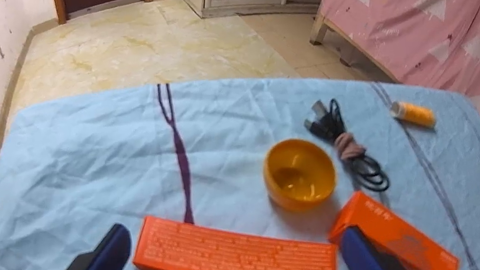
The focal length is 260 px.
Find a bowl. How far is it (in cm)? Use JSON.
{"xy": [300, 174], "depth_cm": 15.5}
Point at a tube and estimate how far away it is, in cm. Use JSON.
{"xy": [413, 114], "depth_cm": 20.2}
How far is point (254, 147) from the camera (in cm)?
16.7
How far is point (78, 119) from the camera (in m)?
0.161
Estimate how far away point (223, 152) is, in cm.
16.2
